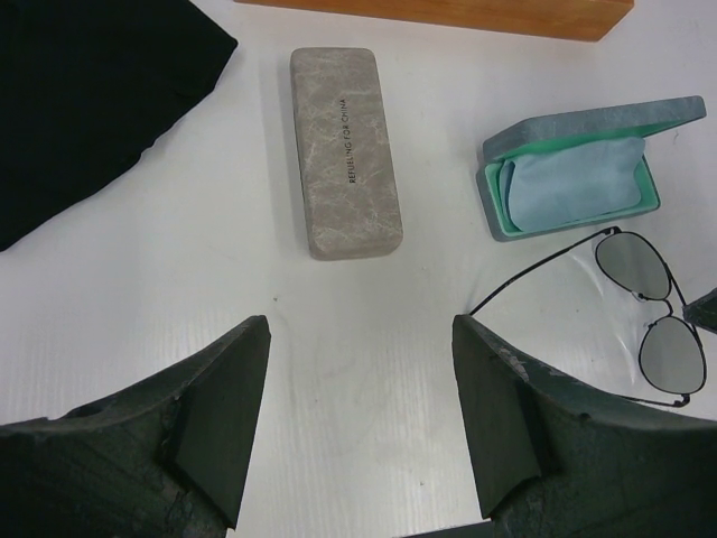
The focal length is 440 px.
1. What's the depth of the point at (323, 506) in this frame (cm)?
29.8 cm from the camera.
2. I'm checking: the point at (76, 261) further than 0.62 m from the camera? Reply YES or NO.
NO
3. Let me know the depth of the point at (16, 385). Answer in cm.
It's roughly 27.6 cm from the lens.
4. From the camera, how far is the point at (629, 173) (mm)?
Roughly 392 mm.
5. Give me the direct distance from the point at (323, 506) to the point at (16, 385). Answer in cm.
I get 21.5 cm.
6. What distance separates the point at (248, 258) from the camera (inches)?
That's 12.6 in.
